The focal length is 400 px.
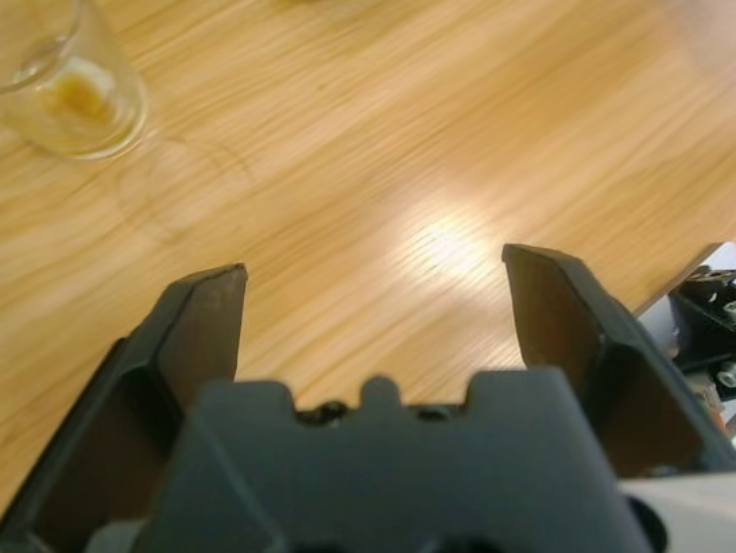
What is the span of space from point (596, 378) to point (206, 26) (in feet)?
0.857

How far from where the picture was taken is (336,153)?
24.4cm

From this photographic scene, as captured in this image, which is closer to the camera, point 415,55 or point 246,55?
point 246,55

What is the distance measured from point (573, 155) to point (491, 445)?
28.0 centimetres

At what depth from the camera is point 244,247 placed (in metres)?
0.231

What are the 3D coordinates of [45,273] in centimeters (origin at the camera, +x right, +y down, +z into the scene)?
(-17.0, -0.2, 21.0)

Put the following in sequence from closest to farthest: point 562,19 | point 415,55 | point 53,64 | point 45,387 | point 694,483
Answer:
point 694,483, point 53,64, point 45,387, point 415,55, point 562,19

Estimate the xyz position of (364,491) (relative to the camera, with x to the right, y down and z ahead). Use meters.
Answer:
(0.000, 0.024, 0.044)

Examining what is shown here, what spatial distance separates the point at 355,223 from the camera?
0.245 meters

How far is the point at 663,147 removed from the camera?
0.959 ft

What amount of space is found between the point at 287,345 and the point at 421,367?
8.4cm

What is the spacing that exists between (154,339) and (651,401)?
9.3 cm

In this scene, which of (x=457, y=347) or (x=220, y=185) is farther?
(x=457, y=347)

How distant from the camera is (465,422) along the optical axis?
0.051 m

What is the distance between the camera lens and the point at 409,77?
0.837 ft

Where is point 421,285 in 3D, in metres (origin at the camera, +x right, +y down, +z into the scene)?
(0.033, 0.006, 0.252)

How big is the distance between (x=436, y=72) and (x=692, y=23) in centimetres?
21.6

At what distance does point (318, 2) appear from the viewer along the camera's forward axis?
9.67 inches

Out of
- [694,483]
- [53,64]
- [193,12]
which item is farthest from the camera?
[193,12]

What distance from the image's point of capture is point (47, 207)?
0.212m

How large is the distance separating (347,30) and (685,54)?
0.838ft

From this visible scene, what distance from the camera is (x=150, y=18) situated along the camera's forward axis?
226 mm

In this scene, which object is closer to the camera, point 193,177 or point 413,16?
point 193,177
